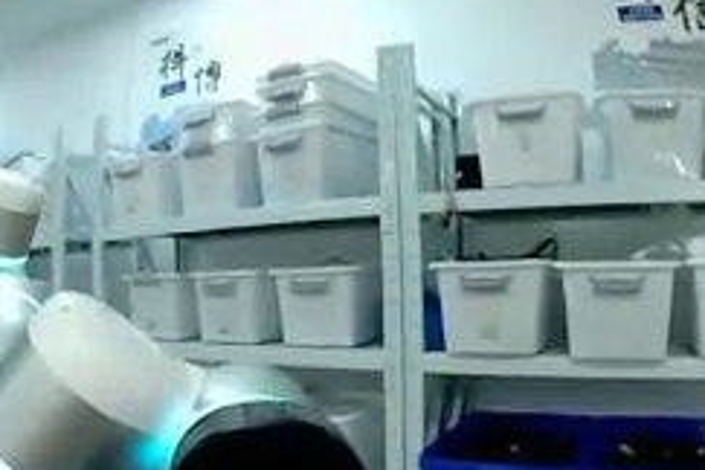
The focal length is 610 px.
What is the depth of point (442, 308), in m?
1.54
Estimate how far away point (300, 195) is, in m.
1.76
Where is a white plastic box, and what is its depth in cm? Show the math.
Location: (329, 303)
Endpoints: (325, 269), (331, 347)
Size in the image = √((331 - 325)² + (347 - 269)²) = 78 px
True size ≈ 22.5 cm
Depth = focal length · true size / size in the image = 610 · 22.5 / 78 = 176.0 cm
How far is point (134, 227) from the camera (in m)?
2.04
